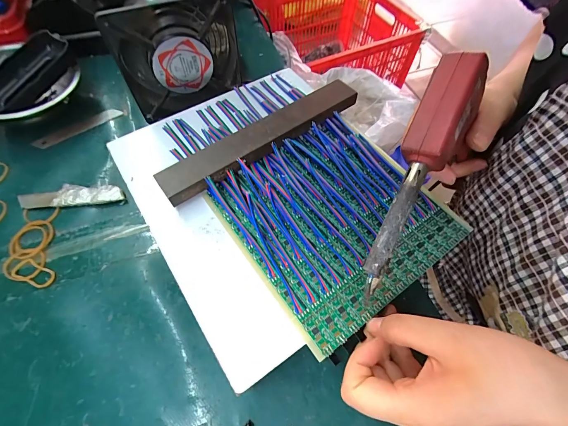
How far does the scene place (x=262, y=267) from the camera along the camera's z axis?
8.91 inches

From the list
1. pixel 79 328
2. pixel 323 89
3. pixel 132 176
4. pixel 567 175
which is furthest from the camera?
pixel 323 89

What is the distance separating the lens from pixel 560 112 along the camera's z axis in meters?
0.20

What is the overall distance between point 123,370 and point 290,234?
0.16m

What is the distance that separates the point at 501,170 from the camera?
9.06 inches

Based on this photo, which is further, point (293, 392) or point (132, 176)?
point (132, 176)

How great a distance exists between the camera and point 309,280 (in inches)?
8.74

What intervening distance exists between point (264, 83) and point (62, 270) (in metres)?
0.27

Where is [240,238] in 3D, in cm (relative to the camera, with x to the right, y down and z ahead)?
(-3.5, 2.0, 23.8)

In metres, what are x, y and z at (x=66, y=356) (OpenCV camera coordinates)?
(-0.166, 0.110, 0.225)

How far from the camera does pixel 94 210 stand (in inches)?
11.38

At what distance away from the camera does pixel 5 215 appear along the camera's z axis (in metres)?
0.28

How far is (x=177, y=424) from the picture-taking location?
0.21 meters

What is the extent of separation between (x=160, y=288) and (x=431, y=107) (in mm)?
250

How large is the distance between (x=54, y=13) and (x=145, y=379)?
16.25 inches

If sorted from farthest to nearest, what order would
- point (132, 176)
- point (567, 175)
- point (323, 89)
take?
point (323, 89)
point (132, 176)
point (567, 175)

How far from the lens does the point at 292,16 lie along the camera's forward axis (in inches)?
55.61

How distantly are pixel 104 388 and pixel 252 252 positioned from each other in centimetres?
14.6

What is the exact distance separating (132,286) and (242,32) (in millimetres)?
404

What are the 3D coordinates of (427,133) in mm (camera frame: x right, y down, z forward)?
(94, -52, 192)

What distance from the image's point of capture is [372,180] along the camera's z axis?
0.27 meters

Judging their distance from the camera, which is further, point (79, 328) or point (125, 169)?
point (125, 169)

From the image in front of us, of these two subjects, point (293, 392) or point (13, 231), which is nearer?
point (293, 392)
